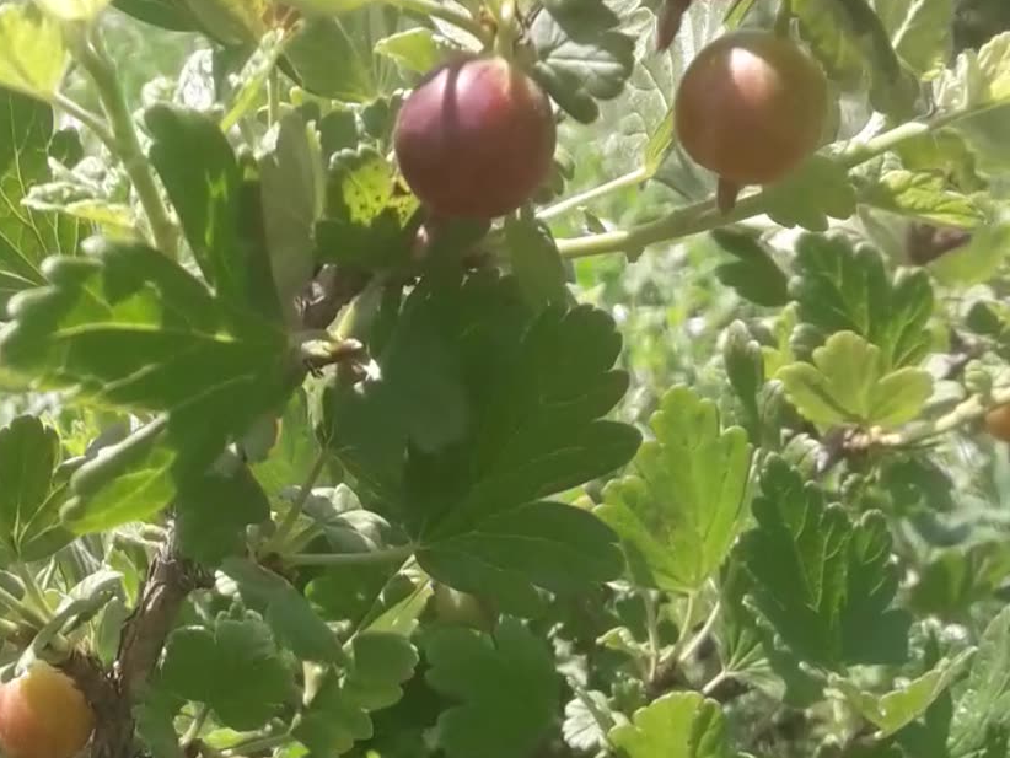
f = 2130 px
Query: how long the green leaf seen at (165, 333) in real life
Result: approx. 44 mm
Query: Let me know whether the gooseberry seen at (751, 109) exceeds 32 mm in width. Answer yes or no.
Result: no
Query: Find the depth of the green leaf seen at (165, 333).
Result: approx. 226 mm
